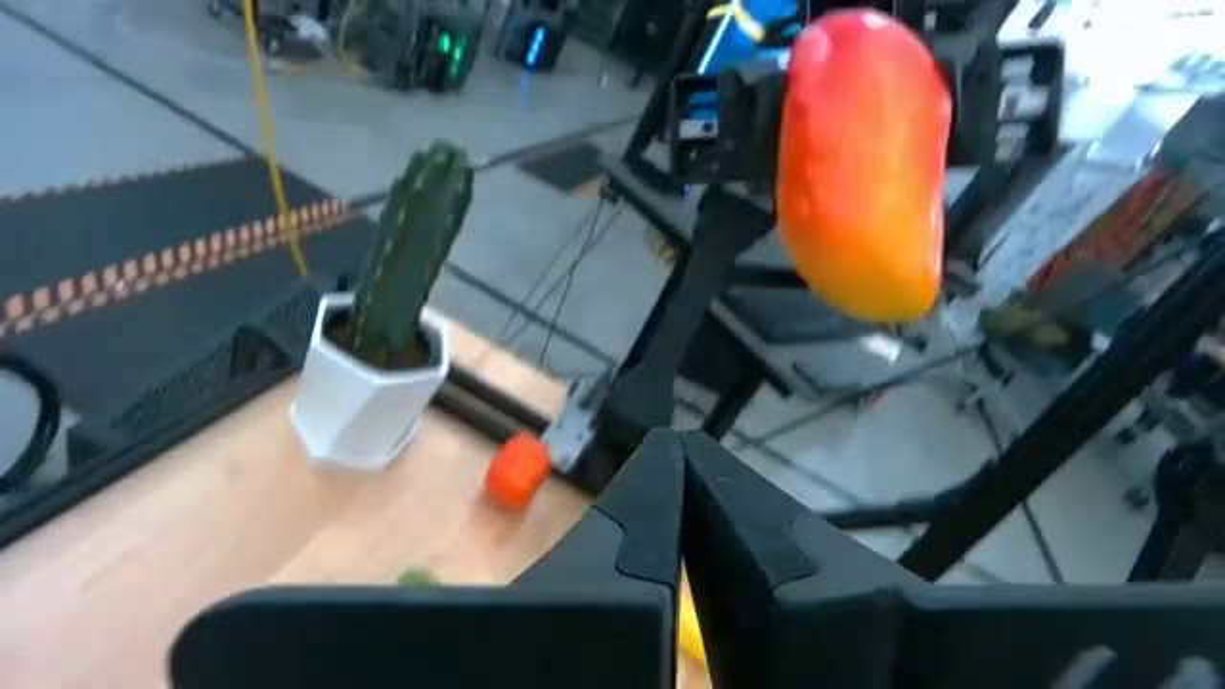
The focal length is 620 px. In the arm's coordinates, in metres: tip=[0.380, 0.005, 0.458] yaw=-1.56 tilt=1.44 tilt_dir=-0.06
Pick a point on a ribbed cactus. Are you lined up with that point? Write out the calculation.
Ribbed cactus: pixel (431, 192)
Where the gripper would land if lowered straight down: below the picture
Error right in the picture ≈ -0.120 m
Error up in the picture ≈ 0.410 m
Picture right, in the arm's axes = (cos(yaw), sin(yaw)) = (cos(-1.56), sin(-1.56)) = (0.011, -1.000)
Picture up, in the arm's axes = (-sin(yaw), cos(yaw)) = (1.000, 0.011)
Move = error right × picture right + error up × picture up = -0.120 × (0.011, -1.000) + 0.410 × (1.000, 0.011) = (0.409, 0.125) m
Goal = tip + move = (0.380, 0.005) + (0.409, 0.125) = (0.789, 0.130) m
Distance to move = √(0.409² + 0.125²) = 0.428 m
Lined up (within 0.02 m)? 0.428 ≥ 0.02, so no
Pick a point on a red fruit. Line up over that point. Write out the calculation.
Red fruit: pixel (869, 104)
Where the gripper would land if lowered straight down: below the picture
Error right in the picture ≈ 0.054 m
Error up in the picture ≈ 0.146 m
Picture right, in the arm's axes = (cos(yaw), sin(yaw)) = (cos(-1.56), sin(-1.56)) = (0.011, -1.000)
Picture up, in the arm's axes = (-sin(yaw), cos(yaw)) = (1.000, 0.011)
Move = error right × picture right + error up × picture up = 0.054 × (0.011, -1.000) + 0.146 × (1.000, 0.011) = (0.147, -0.052) m
Goal = tip + move = (0.380, 0.005) + (0.147, -0.052) = (0.527, -0.047) m
Distance to move = √(0.147² + (-0.052)²) = 0.156 m
Lined up already (within 0.02 m)? 0.156 ≥ 0.02, so no
